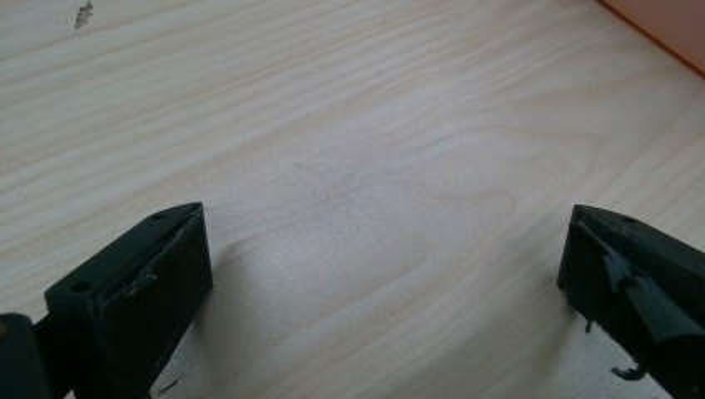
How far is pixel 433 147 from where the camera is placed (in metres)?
0.123

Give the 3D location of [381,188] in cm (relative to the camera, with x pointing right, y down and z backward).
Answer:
(1.0, -0.3, -11.6)

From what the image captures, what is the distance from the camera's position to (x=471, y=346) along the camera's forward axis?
0.312 ft

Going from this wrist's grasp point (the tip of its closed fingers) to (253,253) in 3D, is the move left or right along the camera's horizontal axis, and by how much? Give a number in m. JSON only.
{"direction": "left", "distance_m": 0.039}

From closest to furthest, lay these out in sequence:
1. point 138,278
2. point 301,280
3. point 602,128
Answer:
1. point 138,278
2. point 301,280
3. point 602,128

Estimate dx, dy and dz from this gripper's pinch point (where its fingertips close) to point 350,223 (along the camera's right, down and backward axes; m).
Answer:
(-0.011, 0.001, 0.002)

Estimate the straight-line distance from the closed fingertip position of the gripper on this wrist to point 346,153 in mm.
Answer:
27

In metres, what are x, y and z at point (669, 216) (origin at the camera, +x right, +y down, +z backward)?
(0.100, 0.006, -0.112)

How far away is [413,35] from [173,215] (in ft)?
0.385

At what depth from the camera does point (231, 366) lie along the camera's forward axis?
9.3cm

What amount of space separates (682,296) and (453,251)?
5.3 cm

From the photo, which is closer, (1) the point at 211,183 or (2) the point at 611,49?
(1) the point at 211,183

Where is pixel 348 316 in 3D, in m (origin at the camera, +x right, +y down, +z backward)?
(-0.001, 0.032, -0.098)

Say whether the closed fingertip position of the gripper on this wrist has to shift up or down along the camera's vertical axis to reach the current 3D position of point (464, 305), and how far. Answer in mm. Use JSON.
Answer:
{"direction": "down", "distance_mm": 23}

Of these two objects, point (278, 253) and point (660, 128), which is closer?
point (278, 253)

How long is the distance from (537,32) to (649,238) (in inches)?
4.44

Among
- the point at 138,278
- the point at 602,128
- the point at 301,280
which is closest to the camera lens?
the point at 138,278

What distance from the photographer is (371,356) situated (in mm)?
94

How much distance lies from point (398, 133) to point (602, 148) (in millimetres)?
71

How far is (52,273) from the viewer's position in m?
0.103

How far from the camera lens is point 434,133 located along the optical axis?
0.126 m

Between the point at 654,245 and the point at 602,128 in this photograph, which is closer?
the point at 654,245

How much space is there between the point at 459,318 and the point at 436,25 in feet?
0.385

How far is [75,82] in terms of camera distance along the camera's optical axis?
13.5 cm

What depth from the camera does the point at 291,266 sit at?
0.343 feet

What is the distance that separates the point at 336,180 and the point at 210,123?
0.050 metres

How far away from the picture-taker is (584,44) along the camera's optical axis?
0.146 metres
